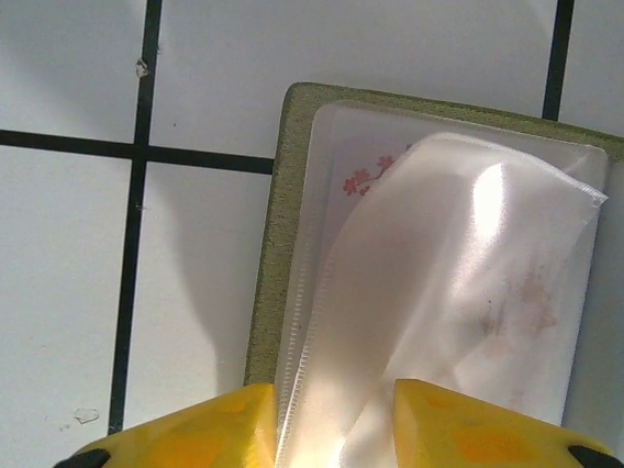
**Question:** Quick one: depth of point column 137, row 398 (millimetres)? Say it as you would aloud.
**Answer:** one hundred thirteen millimetres

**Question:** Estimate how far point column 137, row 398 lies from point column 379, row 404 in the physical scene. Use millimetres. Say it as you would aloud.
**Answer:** sixty-three millimetres

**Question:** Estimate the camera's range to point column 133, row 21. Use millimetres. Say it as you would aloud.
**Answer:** one hundred eleven millimetres

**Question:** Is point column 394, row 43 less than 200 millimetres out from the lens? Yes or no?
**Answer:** yes

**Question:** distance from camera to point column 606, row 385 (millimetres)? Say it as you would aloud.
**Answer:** ninety-seven millimetres

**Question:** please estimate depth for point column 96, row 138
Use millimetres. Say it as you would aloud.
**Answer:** one hundred twelve millimetres

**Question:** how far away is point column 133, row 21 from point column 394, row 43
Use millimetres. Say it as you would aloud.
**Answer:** sixty-five millimetres

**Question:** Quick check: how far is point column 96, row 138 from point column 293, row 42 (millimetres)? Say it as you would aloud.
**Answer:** fifty-six millimetres

